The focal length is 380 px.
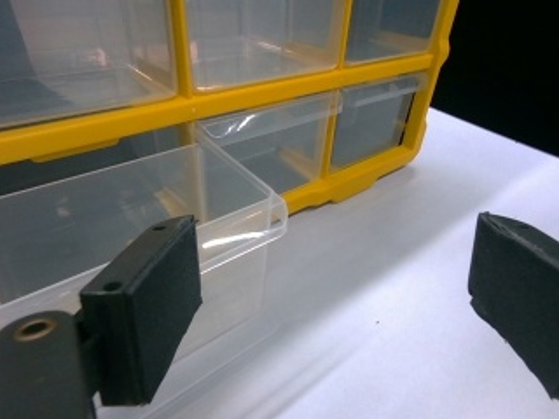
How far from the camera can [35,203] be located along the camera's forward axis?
18.2 centimetres

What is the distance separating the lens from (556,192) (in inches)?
15.03

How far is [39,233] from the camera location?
195mm

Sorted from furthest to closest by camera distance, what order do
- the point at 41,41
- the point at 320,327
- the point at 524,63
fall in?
the point at 524,63
the point at 320,327
the point at 41,41

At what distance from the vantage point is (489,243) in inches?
2.99

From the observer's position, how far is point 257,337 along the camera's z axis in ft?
0.754

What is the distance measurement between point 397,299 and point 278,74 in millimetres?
171

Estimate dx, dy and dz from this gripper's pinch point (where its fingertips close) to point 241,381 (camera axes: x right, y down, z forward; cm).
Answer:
(-3.8, 8.6, 9.5)

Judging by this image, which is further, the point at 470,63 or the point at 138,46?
the point at 470,63

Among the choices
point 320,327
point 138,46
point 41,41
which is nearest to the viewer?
point 41,41

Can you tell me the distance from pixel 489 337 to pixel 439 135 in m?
0.310

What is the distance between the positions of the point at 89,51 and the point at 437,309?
251 mm

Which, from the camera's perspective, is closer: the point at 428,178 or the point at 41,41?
the point at 41,41

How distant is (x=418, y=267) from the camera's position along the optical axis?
28.4 cm

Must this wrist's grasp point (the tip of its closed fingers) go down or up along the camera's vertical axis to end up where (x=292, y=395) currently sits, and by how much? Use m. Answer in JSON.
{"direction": "down", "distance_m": 0.092}

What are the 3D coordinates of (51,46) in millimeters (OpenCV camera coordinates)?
(-97, -70, 168)

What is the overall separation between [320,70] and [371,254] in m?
0.143

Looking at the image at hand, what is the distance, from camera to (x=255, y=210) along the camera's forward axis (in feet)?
0.528

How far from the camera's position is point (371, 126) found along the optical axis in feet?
1.127

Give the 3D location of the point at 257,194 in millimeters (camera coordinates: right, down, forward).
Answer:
(-10, -7, 180)

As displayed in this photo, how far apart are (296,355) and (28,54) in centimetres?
19.7

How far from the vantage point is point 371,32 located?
279 mm

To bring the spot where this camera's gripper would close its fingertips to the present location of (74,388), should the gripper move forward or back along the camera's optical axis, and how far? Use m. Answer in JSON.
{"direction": "back", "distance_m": 0.061}

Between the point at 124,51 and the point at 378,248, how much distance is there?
218 mm

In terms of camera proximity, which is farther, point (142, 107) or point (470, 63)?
point (470, 63)

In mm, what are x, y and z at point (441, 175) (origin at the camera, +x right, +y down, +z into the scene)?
(175, -37, 398)

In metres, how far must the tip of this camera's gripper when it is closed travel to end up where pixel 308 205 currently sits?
0.209
